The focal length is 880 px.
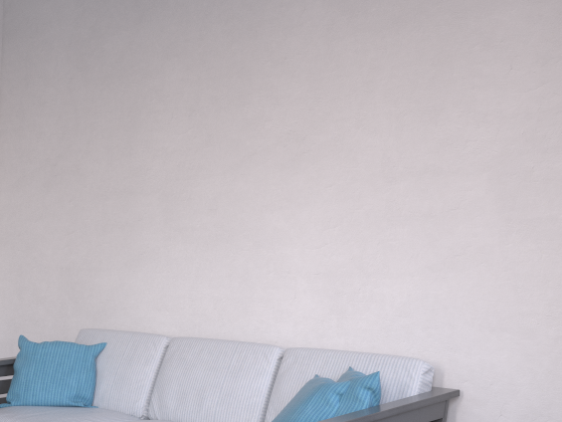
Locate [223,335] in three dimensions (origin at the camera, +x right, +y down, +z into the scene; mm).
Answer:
(-266, 576, 4036)

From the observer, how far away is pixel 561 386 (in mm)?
3023

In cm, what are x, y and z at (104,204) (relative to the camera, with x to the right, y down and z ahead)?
(-93, -3, 465)

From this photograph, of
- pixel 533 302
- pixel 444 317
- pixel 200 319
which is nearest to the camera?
pixel 533 302

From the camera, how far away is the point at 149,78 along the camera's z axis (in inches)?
177

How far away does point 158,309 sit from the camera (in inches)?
170

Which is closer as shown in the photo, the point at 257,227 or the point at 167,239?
the point at 257,227

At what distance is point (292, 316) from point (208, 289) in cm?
52

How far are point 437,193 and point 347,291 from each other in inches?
21.8

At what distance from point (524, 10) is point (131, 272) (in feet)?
7.51

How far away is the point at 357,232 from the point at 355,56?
73 cm

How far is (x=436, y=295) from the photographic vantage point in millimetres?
3362

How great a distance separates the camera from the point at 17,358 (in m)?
4.13

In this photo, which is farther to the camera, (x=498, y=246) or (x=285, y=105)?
(x=285, y=105)

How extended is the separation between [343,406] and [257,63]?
1.77m

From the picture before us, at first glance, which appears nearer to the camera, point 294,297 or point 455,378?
point 455,378

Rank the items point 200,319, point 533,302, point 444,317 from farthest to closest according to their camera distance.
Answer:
point 200,319
point 444,317
point 533,302

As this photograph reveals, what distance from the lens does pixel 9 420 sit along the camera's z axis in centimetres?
371

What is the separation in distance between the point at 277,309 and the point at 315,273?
26cm

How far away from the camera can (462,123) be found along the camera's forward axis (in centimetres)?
336

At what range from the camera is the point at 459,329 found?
10.8 feet

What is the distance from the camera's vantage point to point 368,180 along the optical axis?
3608mm

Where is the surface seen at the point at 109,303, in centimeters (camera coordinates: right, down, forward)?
(-89, 48, 456)
